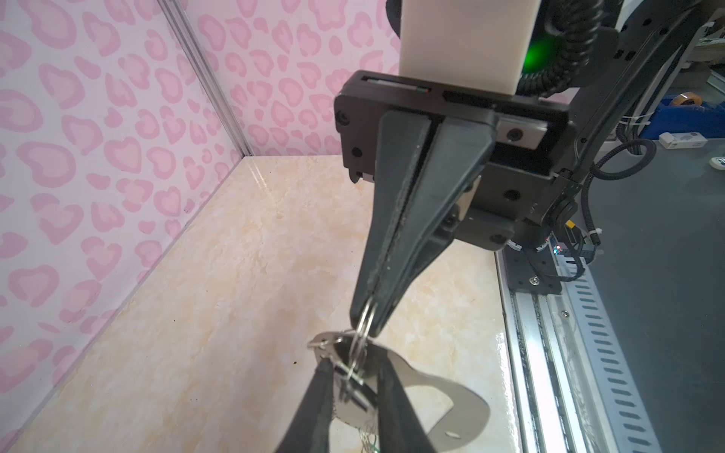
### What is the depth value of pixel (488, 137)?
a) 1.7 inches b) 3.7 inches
b

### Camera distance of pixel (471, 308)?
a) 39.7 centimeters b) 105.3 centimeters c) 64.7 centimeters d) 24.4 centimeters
a

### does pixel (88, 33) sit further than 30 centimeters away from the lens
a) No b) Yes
b

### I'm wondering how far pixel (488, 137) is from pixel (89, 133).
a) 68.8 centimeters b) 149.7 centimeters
a

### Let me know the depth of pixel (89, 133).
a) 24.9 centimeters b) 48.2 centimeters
b

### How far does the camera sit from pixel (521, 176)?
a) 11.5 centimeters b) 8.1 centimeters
a

